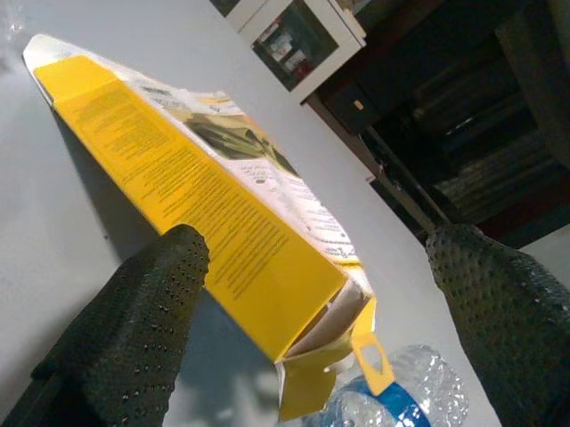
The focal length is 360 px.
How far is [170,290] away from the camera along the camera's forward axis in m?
0.08

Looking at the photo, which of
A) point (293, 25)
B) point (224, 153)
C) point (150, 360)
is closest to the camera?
point (150, 360)

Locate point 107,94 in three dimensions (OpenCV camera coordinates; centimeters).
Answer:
(-9.1, -6.0, 18.1)

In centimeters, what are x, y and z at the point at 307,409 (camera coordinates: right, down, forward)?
(0.8, 7.9, 14.3)

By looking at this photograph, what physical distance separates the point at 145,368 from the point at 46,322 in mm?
73

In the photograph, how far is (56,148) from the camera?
160 millimetres

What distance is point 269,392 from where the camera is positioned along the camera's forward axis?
0.554 feet

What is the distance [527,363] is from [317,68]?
126.0cm

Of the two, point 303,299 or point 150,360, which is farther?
point 303,299

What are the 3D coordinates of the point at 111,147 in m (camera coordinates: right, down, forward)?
(-0.080, -0.030, 0.163)

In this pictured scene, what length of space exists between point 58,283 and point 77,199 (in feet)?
0.14

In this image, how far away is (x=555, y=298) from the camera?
66 millimetres

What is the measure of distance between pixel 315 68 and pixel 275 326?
122.0 centimetres

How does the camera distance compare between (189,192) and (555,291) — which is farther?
(189,192)

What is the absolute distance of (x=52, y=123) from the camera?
0.546 ft

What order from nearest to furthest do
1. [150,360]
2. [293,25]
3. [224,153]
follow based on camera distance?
[150,360] → [224,153] → [293,25]

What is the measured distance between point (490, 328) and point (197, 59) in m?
0.36

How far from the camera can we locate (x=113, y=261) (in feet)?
0.49

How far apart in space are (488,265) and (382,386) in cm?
10.1

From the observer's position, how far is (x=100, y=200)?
16.1cm

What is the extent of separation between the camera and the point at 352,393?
0.16m

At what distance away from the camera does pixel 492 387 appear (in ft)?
0.24
